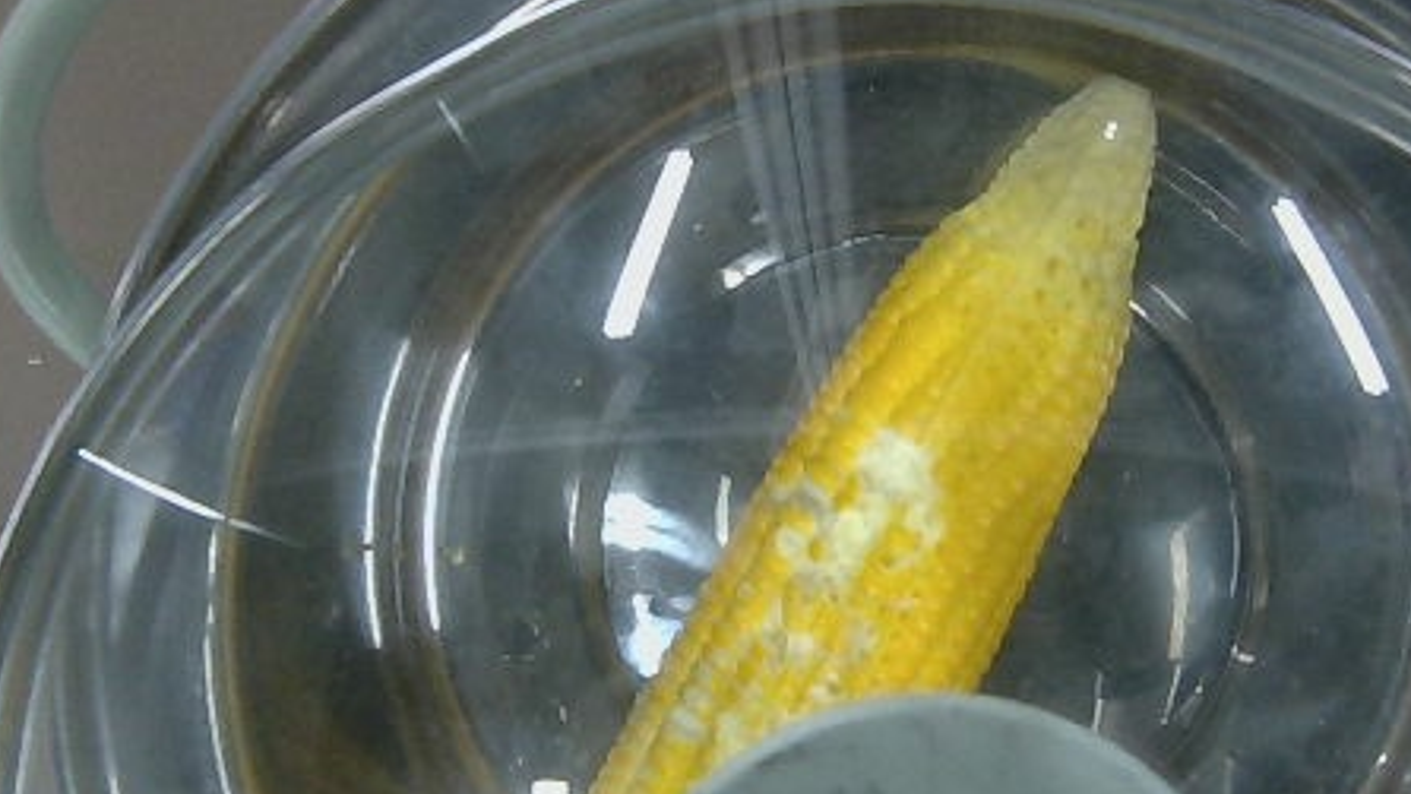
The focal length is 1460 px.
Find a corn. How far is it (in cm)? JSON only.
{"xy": [881, 555], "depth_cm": 23.0}
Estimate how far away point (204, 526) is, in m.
0.211
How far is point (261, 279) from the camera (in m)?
0.199
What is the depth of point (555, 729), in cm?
27.3
